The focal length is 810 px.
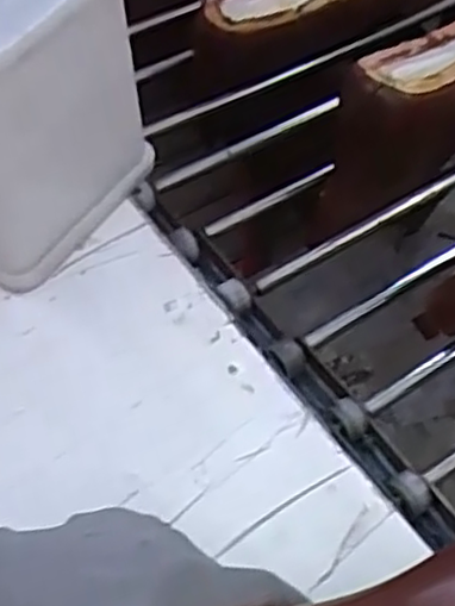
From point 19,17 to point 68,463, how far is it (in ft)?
0.771

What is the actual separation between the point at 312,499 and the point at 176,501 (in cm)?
7.3

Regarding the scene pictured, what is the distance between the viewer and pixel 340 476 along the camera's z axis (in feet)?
1.460

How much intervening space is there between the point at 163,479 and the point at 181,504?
1.8cm

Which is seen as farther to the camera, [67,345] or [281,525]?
[67,345]

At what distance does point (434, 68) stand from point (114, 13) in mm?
234

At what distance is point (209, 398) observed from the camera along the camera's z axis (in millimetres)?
473

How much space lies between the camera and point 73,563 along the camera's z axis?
33.6 cm

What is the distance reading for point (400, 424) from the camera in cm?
67.4

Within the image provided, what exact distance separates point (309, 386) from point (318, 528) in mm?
120

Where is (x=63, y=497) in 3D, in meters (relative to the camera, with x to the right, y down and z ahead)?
(-0.087, 0.104, 0.441)

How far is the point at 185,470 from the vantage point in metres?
0.449

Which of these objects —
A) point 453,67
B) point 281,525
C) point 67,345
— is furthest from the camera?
point 453,67

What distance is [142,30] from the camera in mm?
733

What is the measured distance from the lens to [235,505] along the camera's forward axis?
1.438 feet

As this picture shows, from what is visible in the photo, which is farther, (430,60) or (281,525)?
(430,60)

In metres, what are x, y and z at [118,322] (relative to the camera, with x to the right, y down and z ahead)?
(-0.066, 0.012, 0.502)

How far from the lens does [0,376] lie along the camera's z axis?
0.480m

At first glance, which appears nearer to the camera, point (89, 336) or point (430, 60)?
point (89, 336)

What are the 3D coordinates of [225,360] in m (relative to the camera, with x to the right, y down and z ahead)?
(0.000, 0.034, 0.487)

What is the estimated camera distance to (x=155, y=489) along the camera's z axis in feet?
1.454

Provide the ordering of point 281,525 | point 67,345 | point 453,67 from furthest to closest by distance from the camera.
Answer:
point 453,67, point 67,345, point 281,525

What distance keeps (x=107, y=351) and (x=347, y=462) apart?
155 millimetres
